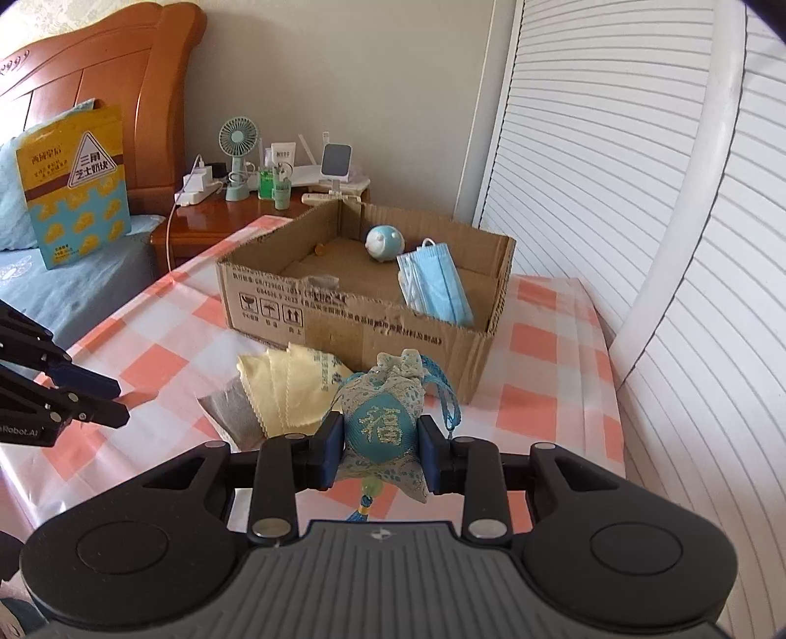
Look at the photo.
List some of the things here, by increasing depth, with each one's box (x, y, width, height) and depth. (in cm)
- gray cloth: [197, 376, 67, 75]; 25.8 cm
- yellow cloth: [237, 344, 114, 93]; 27.2 cm
- blue face mask: [397, 238, 77, 88]; 33.6 cm
- cardboard box: [217, 201, 298, 202]; 34.8 cm
- light blue ball: [365, 225, 40, 37]; 43.7 cm
- wooden nightstand: [150, 189, 160, 86]; 66.3 cm
- white tube: [271, 142, 25, 25]; 69.1 cm
- green mini fan: [219, 116, 39, 85]; 72.4 cm
- white power strip: [174, 179, 49, 27]; 75.1 cm
- green bottle: [258, 147, 16, 53]; 78.4 cm

